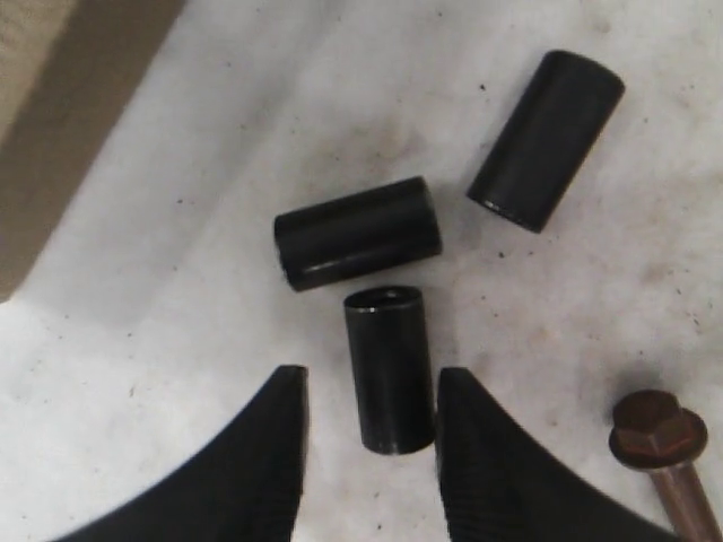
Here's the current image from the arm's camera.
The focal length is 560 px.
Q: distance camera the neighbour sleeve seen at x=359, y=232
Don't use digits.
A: Twelve centimetres
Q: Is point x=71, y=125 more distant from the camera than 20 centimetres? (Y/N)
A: N
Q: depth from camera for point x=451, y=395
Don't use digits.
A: Twelve centimetres
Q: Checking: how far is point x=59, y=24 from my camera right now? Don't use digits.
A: Nine centimetres
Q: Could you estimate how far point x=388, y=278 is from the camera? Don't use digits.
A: Fourteen centimetres
